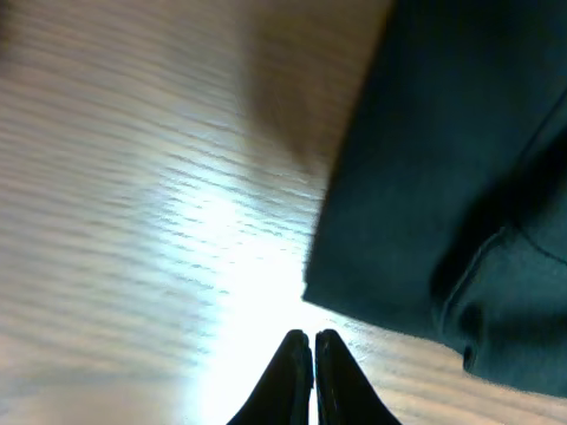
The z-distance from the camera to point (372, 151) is 13 cm.
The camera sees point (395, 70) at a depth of 12 cm.
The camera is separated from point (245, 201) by 13 cm.
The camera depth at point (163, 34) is 12 cm.
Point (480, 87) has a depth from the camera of 12 cm.
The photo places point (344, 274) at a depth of 14 cm.
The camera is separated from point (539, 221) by 13 cm.
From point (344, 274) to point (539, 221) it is 7 cm.
